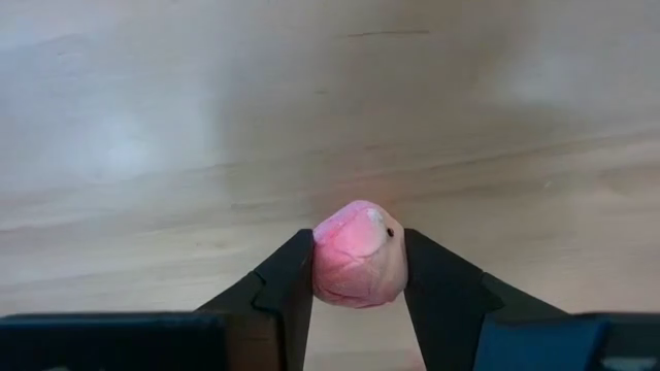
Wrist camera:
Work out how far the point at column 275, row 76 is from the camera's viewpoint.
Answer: Depth: 9.7 centimetres.
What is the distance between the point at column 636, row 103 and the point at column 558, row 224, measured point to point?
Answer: Close to 4.0 centimetres.
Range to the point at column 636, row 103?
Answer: 9.2 centimetres from the camera.
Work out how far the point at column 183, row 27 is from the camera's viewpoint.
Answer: Close to 9.4 centimetres.
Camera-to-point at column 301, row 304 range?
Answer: Its depth is about 8.0 centimetres.
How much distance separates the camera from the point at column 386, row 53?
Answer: 9.2 centimetres, roughly.
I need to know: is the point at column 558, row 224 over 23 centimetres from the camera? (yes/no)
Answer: no
